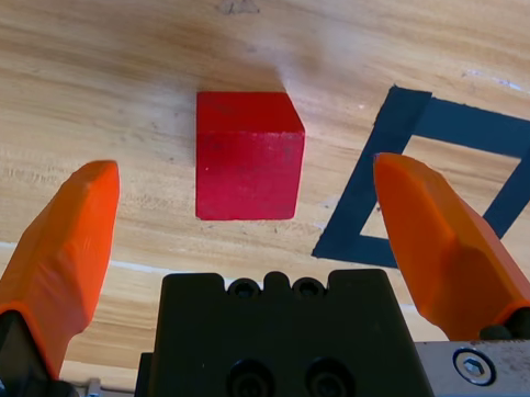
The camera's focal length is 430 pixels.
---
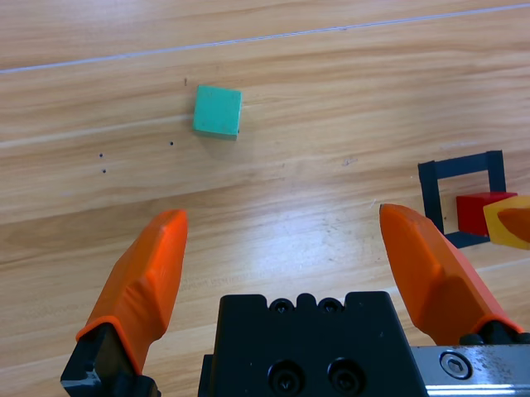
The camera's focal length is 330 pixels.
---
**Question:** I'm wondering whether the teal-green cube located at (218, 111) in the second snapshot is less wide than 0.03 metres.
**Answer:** Nope

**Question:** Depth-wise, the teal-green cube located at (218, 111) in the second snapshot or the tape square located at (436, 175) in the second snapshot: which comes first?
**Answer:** teal-green cube

